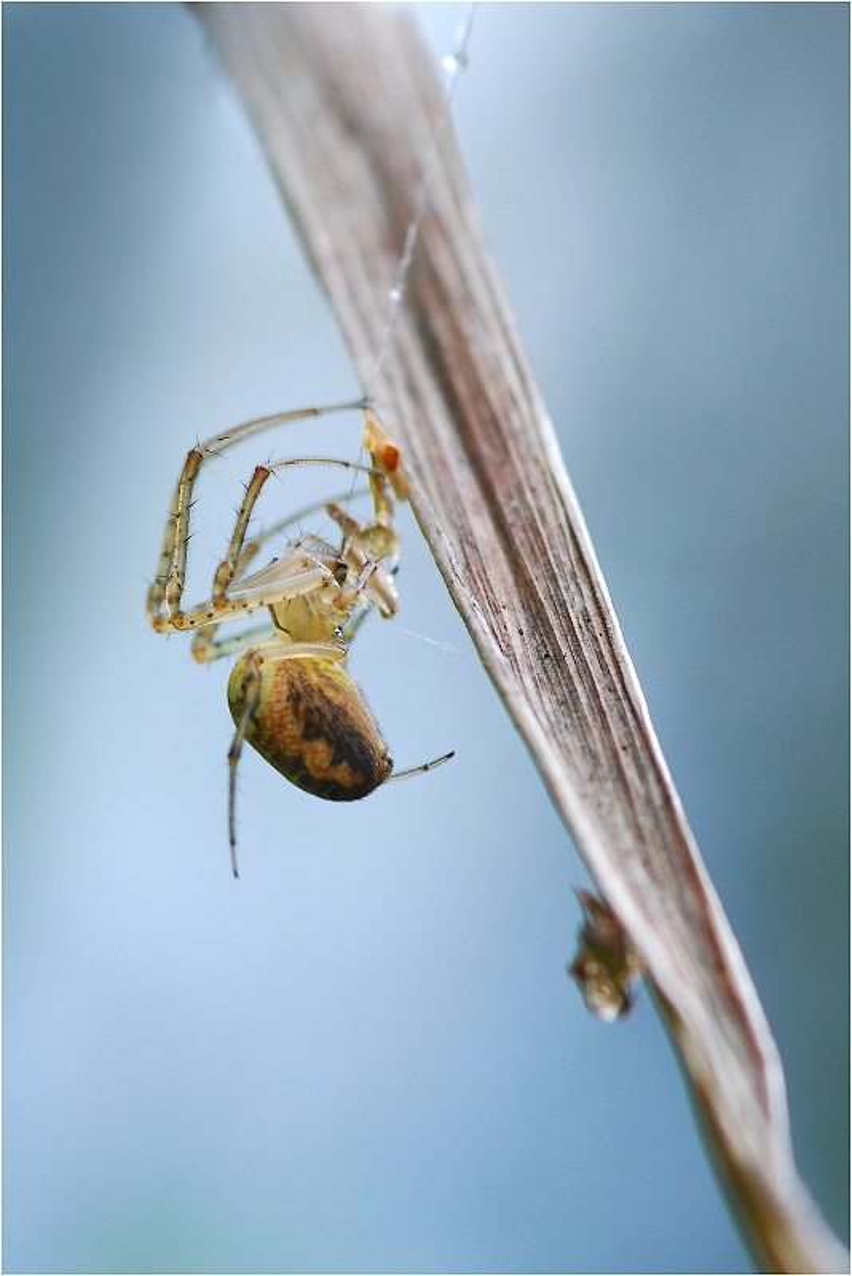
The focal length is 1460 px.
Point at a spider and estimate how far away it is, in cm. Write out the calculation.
Pixel: (297, 622)
Edges: (236, 874), (278, 415)
Apparent size = sqrt((278 - 236)^2 + (874 - 415)^2) = 461 px
Actual size ≈ 1.0 cm
Distance = focal length * actual size / apparent size = 1460 * 1.0 / 461 = 3.2 cm
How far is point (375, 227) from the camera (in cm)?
2.0
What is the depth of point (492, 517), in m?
0.022
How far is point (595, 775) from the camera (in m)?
0.022
